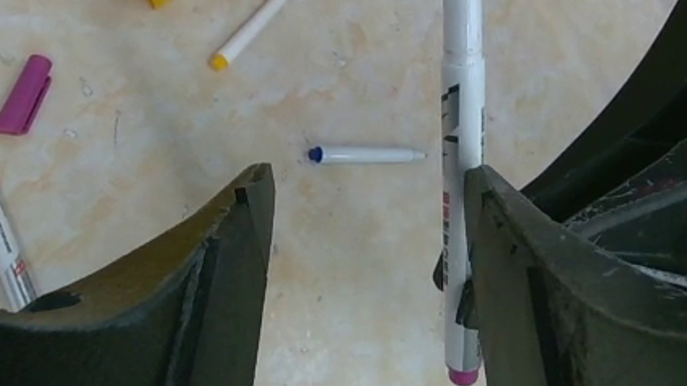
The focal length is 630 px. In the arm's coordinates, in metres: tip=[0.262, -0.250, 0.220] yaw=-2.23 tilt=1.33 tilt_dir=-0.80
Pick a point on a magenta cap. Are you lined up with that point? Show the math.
Magenta cap: pixel (21, 96)
Where the gripper would land if lowered straight down: (171, 288)
Gap right in the image ≈ -0.084 m
Gap up in the image ≈ 0.079 m
Image right, in the arm's axes = (cos(yaw), sin(yaw)) = (cos(-2.23), sin(-2.23)) = (-0.612, -0.790)
Image up, in the arm's axes = (-sin(yaw), cos(yaw)) = (0.790, -0.612)
Move = gap right × image right + gap up × image up = -0.084 × (-0.612, -0.790) + 0.079 × (0.790, -0.612) = (0.114, 0.018) m
Target = tip + move = (0.262, -0.250) + (0.114, 0.018) = (0.376, -0.232) m
Distance to move = √(0.114² + 0.018²) = 0.115 m
Lined up (within 0.02 m)? 0.115 ≥ 0.02, so no
